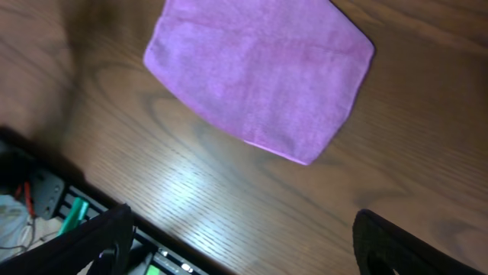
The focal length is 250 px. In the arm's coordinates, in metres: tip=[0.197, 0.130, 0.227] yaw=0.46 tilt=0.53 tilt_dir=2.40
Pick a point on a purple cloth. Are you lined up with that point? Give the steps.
Purple cloth: at (260, 61)
Going straight down, the gripper lands at: (279, 174)
Gap right in the picture ≈ -0.025 m
Gap up in the picture ≈ 0.152 m
Picture right, in the arm's axes = (cos(yaw), sin(yaw)) = (cos(0.46), sin(0.46)) = (0.896, 0.444)
Picture up, in the arm's axes = (-sin(yaw), cos(yaw)) = (-0.444, 0.896)
Move = gap right * picture right + gap up * picture up = -0.025 * (0.896, 0.444) + 0.152 * (-0.444, 0.896) = (-0.090, 0.125) m
Target = tip + move = (0.197, 0.130) + (-0.090, 0.125) = (0.107, 0.255) m
Distance to move = sqrt((-0.090)^2 + 0.125^2) = 0.154 m
Lined up (within 0.02 m)? 0.154 >= 0.02, so no
